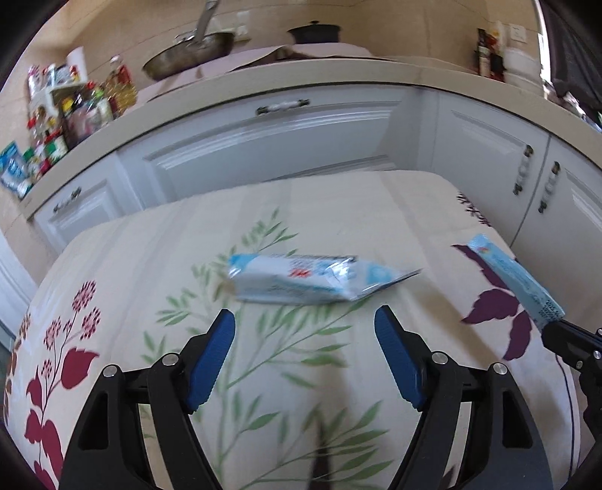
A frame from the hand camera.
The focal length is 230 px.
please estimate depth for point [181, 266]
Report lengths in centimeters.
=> 20.8 cm
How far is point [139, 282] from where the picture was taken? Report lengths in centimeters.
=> 19.9 cm
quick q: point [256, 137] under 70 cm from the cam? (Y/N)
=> Y
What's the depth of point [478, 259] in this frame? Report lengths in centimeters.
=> 16.7 cm
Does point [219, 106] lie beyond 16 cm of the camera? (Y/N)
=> Y
